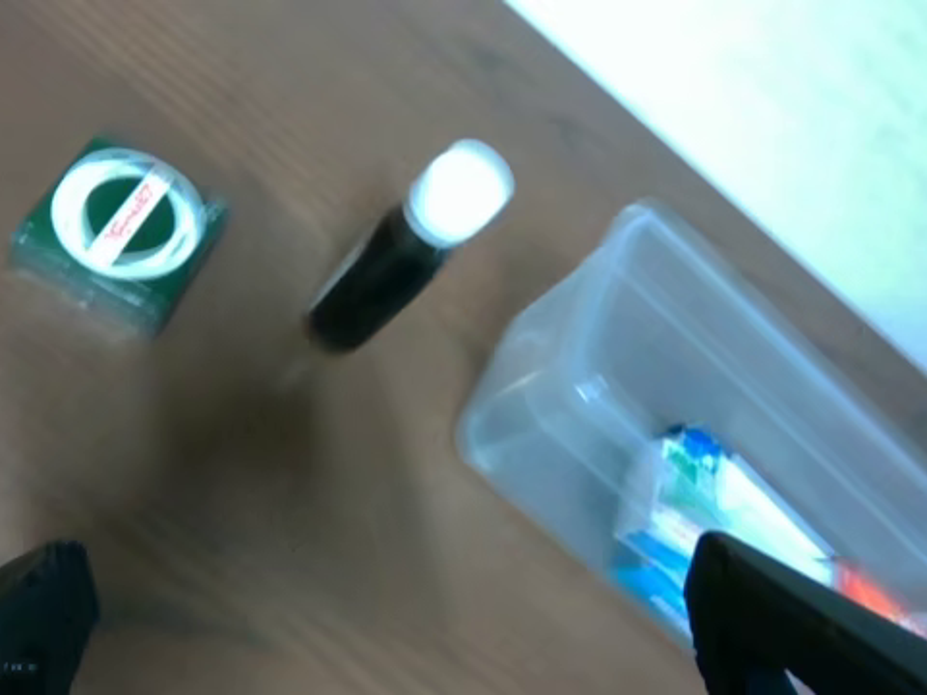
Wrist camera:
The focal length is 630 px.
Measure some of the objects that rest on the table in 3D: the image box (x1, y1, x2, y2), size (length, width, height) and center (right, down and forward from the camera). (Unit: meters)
- black bottle with white cap: [307, 139, 514, 353]; [0.047, 0.031, 0.113]; [-0.031, -0.037, 0.274] m
- green box: [12, 137, 228, 334]; [0.068, 0.064, 0.027]; [-0.143, -0.046, 0.250] m

